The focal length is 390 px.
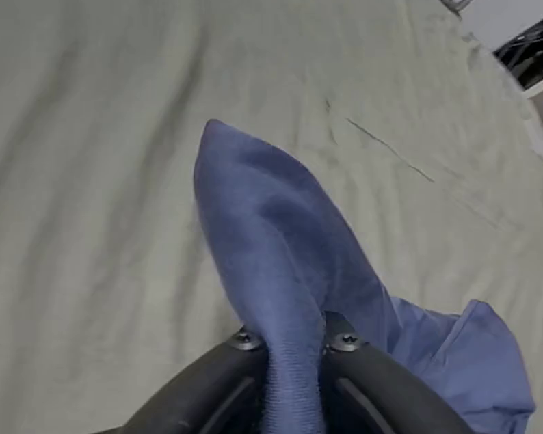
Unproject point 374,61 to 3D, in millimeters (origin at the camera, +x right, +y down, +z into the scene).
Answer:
(140, -211, 488)

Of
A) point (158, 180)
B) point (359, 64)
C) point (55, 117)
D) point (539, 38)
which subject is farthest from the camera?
point (539, 38)

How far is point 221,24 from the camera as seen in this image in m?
0.323

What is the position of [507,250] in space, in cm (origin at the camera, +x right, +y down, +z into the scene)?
(37.6, 6.8, 55.5)

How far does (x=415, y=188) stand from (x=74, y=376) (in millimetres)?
387

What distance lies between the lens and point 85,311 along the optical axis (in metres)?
0.189

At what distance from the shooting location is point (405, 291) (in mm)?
355

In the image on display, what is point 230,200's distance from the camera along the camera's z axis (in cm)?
12.9

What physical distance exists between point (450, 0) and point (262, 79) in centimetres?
394.4

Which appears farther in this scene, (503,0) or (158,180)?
(503,0)

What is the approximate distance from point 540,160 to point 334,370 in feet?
3.873

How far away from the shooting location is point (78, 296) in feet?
0.618

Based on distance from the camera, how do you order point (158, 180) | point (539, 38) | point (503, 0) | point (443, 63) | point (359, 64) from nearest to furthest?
point (158, 180) < point (359, 64) < point (443, 63) < point (503, 0) < point (539, 38)

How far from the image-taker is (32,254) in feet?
0.586

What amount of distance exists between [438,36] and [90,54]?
78.6 centimetres

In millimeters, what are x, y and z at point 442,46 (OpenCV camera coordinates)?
(374, -363, 738)

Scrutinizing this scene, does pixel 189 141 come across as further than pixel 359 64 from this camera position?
No

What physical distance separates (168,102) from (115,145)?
55 mm

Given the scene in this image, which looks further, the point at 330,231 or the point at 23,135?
the point at 23,135

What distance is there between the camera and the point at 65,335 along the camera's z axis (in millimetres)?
178

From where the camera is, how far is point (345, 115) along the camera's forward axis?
0.392 metres

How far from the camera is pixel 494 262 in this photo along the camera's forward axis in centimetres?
50.7

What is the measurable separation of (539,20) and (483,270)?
2.777m
